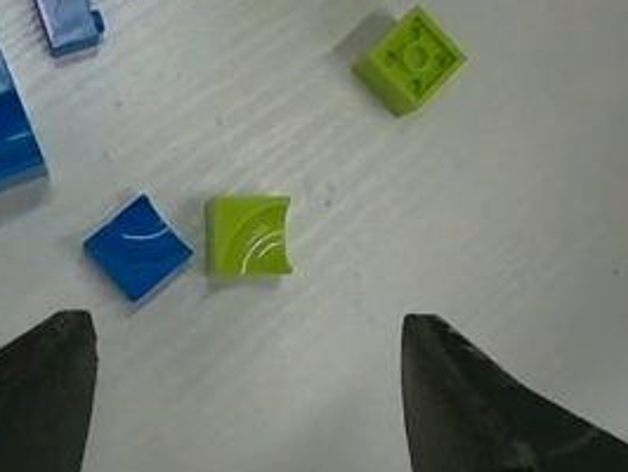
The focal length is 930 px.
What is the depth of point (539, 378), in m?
0.21
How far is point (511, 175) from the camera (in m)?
0.21
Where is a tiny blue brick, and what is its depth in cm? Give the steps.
Location: (135, 248)
Opposite edges: (113, 220), (164, 279)
Span in pixels = √((164 − 113)² + (279 − 220)²) = 78 px
Physical span ≈ 1.6 cm
Distance from the camera = focal length × physical span / span in pixels = 930 × 1.6 / 78 = 19.1 cm
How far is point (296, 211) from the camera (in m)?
0.20
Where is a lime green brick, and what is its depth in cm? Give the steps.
Location: (414, 60)
Opposite edges: (379, 94), (442, 34)
Span in pixels = √((442 − 379)² + (94 − 34)²) = 87 px
Physical span ≈ 1.9 cm
Distance from the camera = focal length × physical span / span in pixels = 930 × 1.9 / 87 = 20.3 cm
